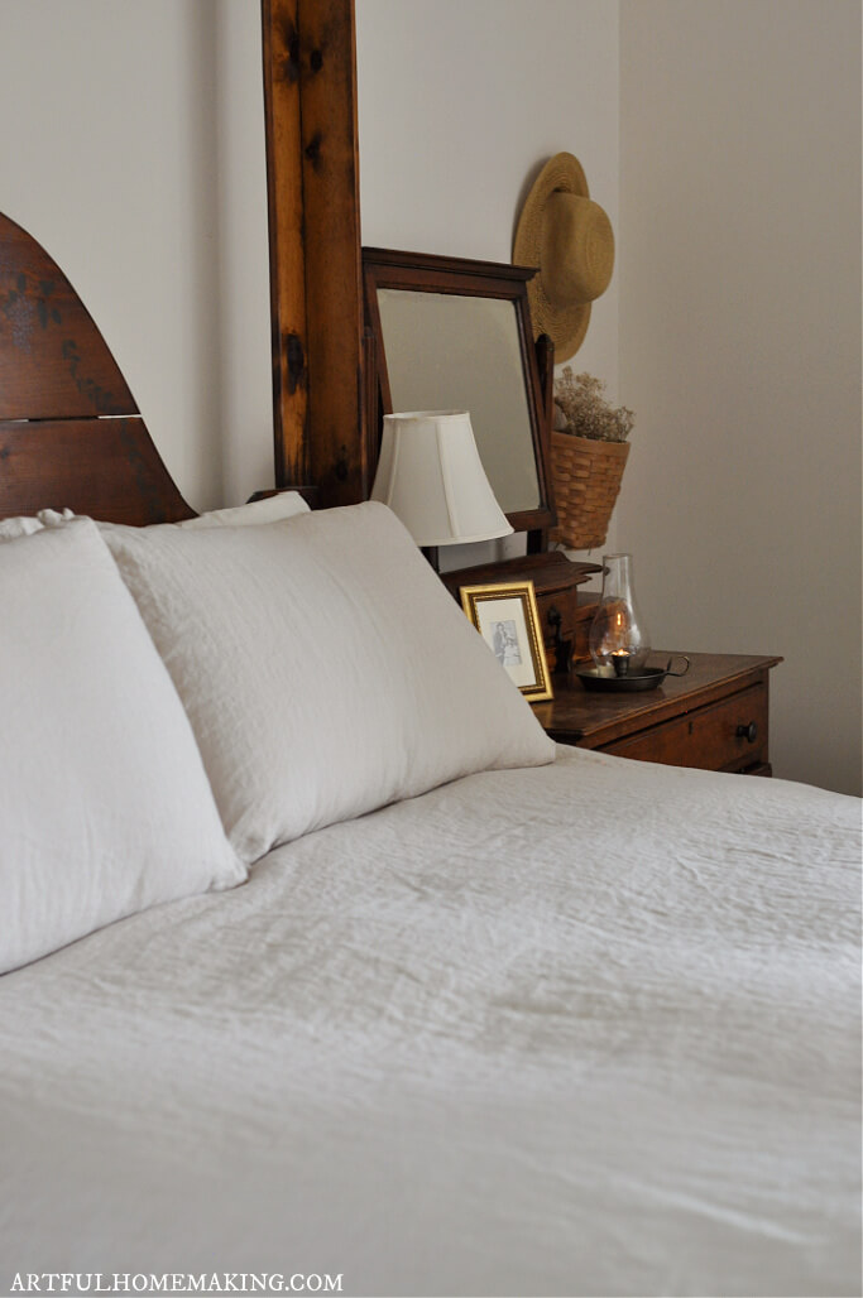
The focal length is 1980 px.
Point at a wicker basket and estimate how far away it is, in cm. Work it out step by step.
Location: (585, 488)
Edges: (580, 549), (589, 437)
Size in pixels = √((589 − 580)² + (549 − 437)²) = 112 px
Physical size ≈ 23.0 cm
Depth = focal length × physical size ÷ size in pixels = 1980 × 23.0 ÷ 112 = 406.6 cm
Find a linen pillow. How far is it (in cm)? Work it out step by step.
Location: (320, 667)
Edges: (105, 539), (535, 765)
Size in pixels = √((535 − 105)² + (765 − 539)²) = 486 px
Physical size ≈ 63.5 cm
Depth = focal length × physical size ÷ size in pixels = 1980 × 63.5 ÷ 486 = 258.7 cm
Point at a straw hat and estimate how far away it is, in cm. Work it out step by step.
Location: (564, 251)
Edges: (561, 153), (564, 359)
Size in pixels = √((564 − 561)² + (359 − 153)²) = 206 px
Physical size ≈ 42.3 cm
Depth = focal length × physical size ÷ size in pixels = 1980 × 42.3 ÷ 206 = 406.6 cm
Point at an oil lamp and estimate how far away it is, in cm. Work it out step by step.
Location: (618, 621)
Edges: (615, 554), (621, 676)
Size in pixels = √((621 − 615)² + (676 − 554)²) = 122 px
Physical size ≈ 20.8 cm
Depth = focal length × physical size ÷ size in pixels = 1980 × 20.8 ÷ 122 = 337.6 cm
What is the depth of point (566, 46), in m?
4.194
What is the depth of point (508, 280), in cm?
378.5
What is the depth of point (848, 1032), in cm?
201.4
